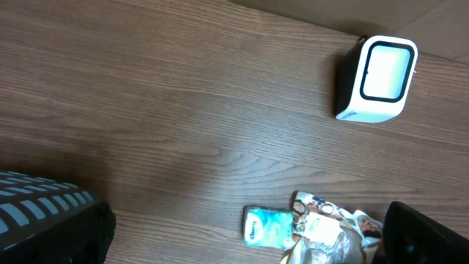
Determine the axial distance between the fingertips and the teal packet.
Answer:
The fingertips would come level with the teal packet after a forward move of 19.5 centimetres.
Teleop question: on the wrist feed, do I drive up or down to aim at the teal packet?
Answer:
To line up on the teal packet, the camera view shows the gripper should go down.
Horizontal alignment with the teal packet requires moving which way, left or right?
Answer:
To grasp the teal packet, the jaws have to slide right.
